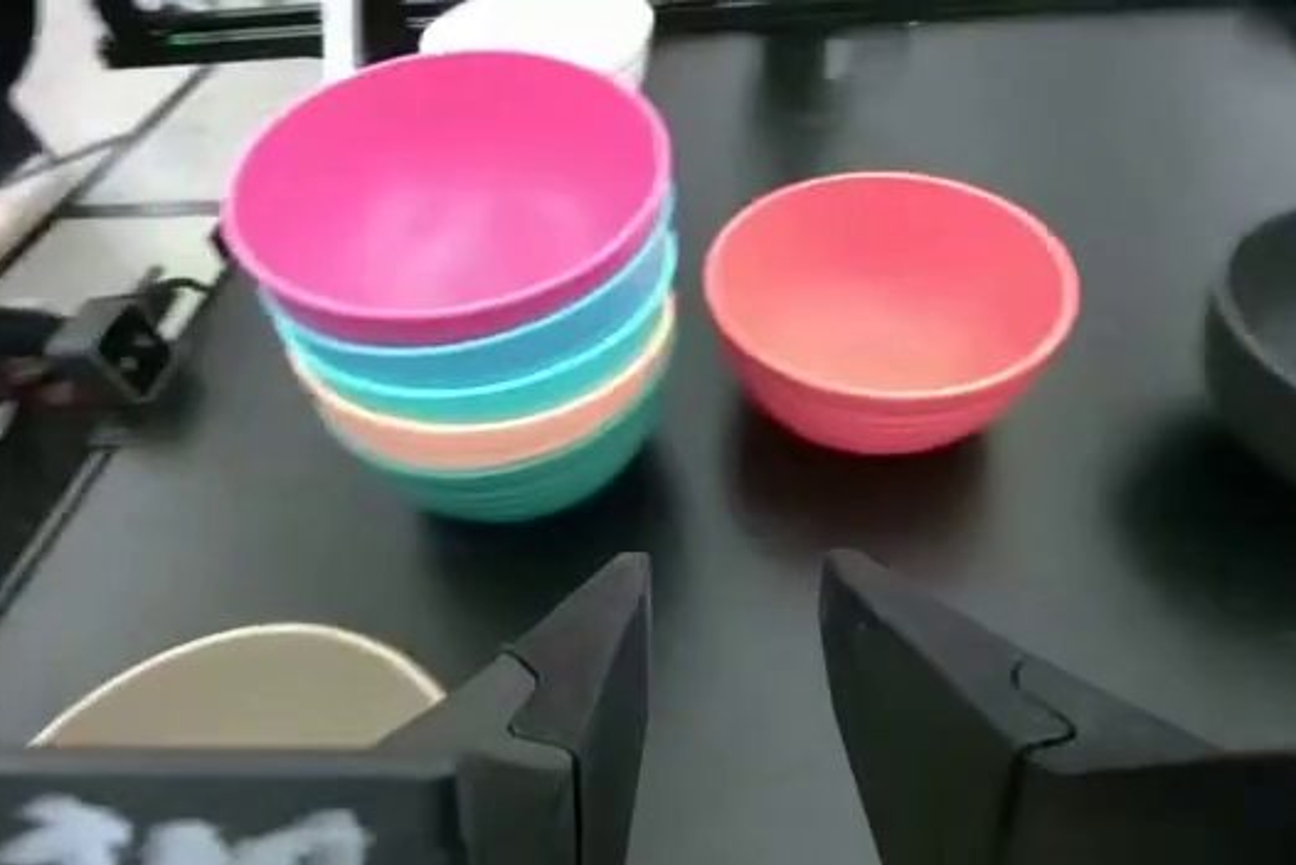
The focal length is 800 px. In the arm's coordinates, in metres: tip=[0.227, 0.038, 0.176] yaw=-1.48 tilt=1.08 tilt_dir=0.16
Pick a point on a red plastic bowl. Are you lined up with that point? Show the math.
Red plastic bowl: pixel (890, 282)
Where the gripper would land if lowered vertically: below the picture
Offset right in the picture ~ 0.085 m
Offset up in the picture ~ 0.259 m
Picture right, in the arm's axes = (cos(yaw), sin(yaw)) = (cos(-1.48), sin(-1.48)) = (0.091, -0.996)
Picture up, in the arm's axes = (-sin(yaw), cos(yaw)) = (0.996, 0.091)
Move = offset right * picture right + offset up * picture up = 0.085 * (0.091, -0.996) + 0.259 * (0.996, 0.091) = (0.266, -0.061) m
Target = tip + move = (0.227, 0.038) + (0.266, -0.061) = (0.493, -0.023) m
Distance to move = sqrt(0.266**2 + (-0.061)**2) = 0.273 m
Lined up (within 0.02 m)? 0.273 >= 0.02, so no
